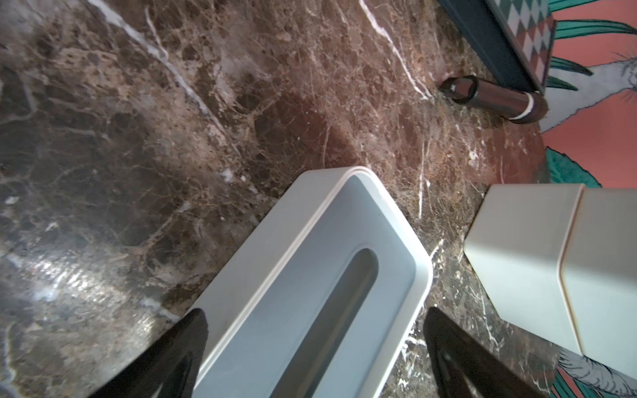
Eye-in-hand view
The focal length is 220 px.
I want to know how far the point at column 180, row 311 is from the camera. Use inches. Reply in plain English.
The distance from the camera to the point at column 180, row 311 is 6 inches.
What's the camera's distance to the point at column 65, row 151? Use inches. Reply in plain English.
The point at column 65, row 151 appears at a camera distance of 4 inches.
Work out which of the point at column 562, row 149 and the point at column 562, row 77 is closer to the camera. Reply in plain English.
Comparing the point at column 562, row 149 and the point at column 562, row 77, the smaller distance from the camera belongs to the point at column 562, row 77.
What's the camera's distance to the point at column 272, row 108? Use inches. Reply in plain English.
In camera coordinates, the point at column 272, row 108 has a depth of 7 inches.
Measure how far the point at column 180, row 311 and the point at column 272, row 108 are from each other. Use inches. Reply in plain English.
A straight line from the point at column 180, row 311 to the point at column 272, row 108 would be 6 inches long.
